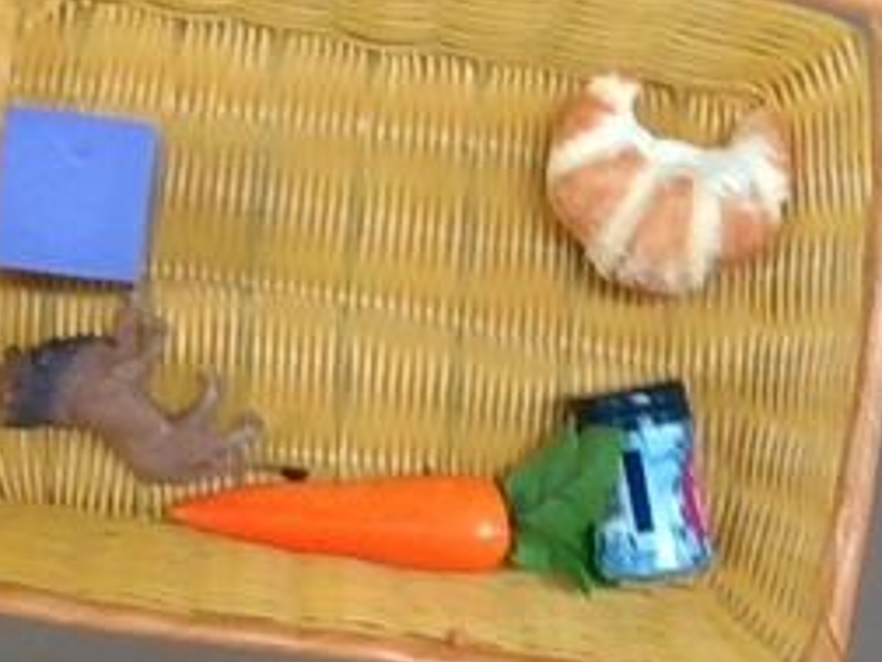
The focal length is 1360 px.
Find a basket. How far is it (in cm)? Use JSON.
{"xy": [351, 78], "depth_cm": 58.3}
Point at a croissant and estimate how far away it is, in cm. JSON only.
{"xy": [663, 211], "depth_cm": 53.8}
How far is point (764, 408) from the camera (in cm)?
57.6
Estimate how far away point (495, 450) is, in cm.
59.2
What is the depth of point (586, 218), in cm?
55.1
